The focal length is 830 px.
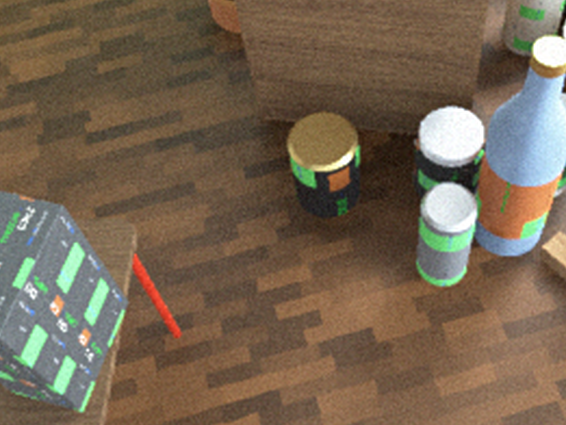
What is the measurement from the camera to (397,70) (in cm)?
88.0

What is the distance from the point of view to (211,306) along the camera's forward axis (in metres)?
0.903

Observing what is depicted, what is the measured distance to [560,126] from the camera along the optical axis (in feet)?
2.340

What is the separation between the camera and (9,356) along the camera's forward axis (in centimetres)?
53.6

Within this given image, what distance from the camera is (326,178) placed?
859 mm

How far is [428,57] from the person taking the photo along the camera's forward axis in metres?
0.850

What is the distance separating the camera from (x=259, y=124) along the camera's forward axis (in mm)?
1010
